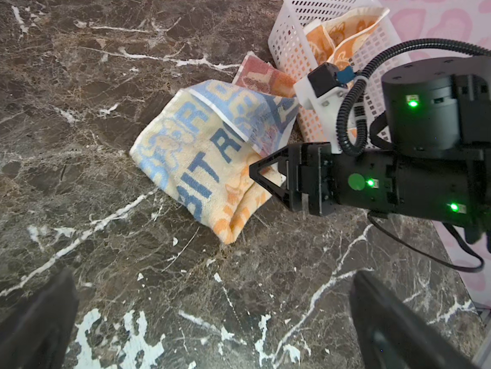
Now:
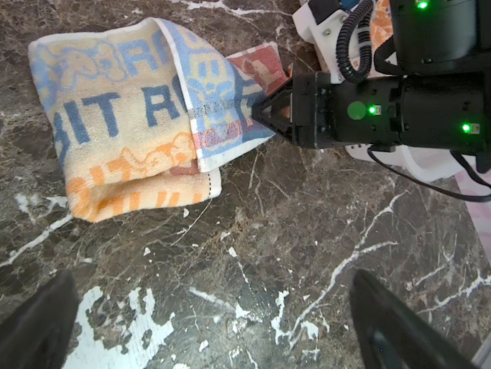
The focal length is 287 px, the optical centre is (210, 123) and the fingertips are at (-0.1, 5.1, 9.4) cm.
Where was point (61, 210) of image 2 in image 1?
[66, 239]
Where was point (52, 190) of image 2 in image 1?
[59, 221]
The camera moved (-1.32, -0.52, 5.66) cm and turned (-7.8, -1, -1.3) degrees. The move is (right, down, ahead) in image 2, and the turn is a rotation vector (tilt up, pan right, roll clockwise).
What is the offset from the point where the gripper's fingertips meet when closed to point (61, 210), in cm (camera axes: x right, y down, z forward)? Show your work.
Same point in image 1: (66, 239)
Lens distortion: small, but non-square pixels can throw off triangulation
Estimated depth ~ 26.1 cm
Right of the camera ~ -13.6 cm
Down from the camera ~ 7.4 cm
From the fingertips = (right, down, depth) - fingertips = (-13.6, 7.4, 26.1) - (-0.1, 5.1, 9.4) = (-13.5, 2.3, 16.7) cm
Would the fingertips close on that exact spot? no
